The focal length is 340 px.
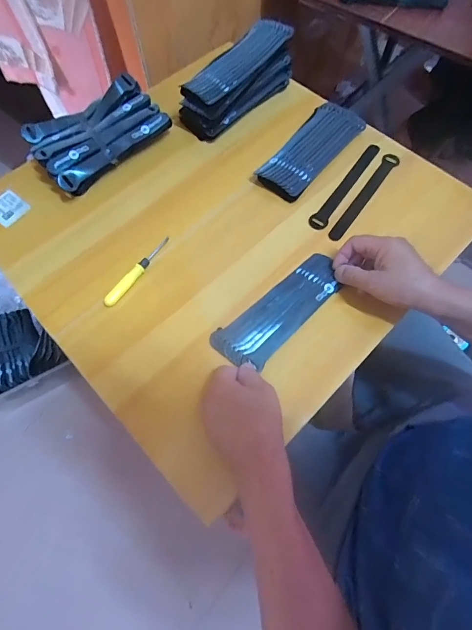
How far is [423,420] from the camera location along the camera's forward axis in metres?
0.458

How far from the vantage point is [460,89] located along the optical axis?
103.3 centimetres

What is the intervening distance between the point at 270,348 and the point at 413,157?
39.4 centimetres

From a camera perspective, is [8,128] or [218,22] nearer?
[218,22]

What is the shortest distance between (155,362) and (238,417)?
0.138 meters

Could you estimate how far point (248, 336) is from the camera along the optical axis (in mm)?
442

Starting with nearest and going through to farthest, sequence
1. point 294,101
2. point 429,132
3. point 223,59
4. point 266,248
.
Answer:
point 266,248 < point 223,59 < point 294,101 < point 429,132

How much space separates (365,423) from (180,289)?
365 millimetres

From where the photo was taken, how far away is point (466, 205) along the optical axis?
0.529 m

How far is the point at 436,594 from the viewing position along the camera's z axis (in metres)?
0.222

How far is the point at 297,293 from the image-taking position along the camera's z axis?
465 millimetres

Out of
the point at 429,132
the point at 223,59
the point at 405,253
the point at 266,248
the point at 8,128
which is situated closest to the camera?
the point at 405,253

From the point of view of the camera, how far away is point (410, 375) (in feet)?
1.812

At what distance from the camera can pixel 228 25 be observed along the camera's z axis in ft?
2.939

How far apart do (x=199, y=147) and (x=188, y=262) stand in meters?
0.221

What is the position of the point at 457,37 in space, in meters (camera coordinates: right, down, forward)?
(0.461, -0.577, 0.719)

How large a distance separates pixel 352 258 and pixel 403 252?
74 millimetres

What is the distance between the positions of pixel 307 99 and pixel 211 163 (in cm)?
22.1

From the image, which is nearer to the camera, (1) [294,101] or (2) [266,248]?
(2) [266,248]

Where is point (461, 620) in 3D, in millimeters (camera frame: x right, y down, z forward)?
(129, 174, 197)

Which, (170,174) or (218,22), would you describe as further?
(218,22)

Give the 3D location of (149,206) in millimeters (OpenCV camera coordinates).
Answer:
(-136, -171, 543)

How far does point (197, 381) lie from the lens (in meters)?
0.417
